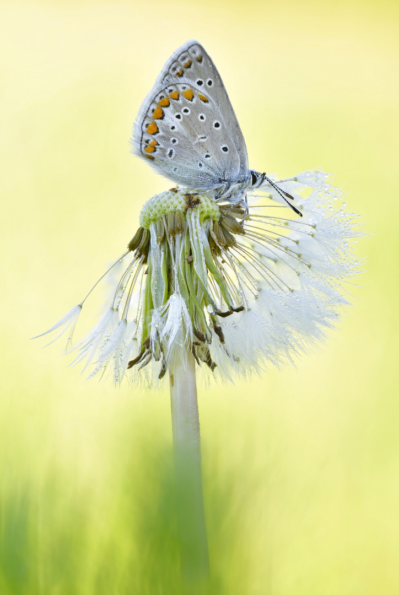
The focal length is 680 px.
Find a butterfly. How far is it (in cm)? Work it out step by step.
Pixel: (196, 130)
Opposite edges: (163, 66), (246, 210)
Span in pixels = sqrt((246 - 163)^2 + (210 - 66)^2) = 166 px
Actual span: about 1.9 cm
Depth = focal length * actual span / span in pixels = 680 * 1.9 / 166 = 7.8 cm
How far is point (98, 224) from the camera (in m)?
0.110
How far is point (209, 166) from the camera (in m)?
0.077
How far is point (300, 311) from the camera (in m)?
0.077
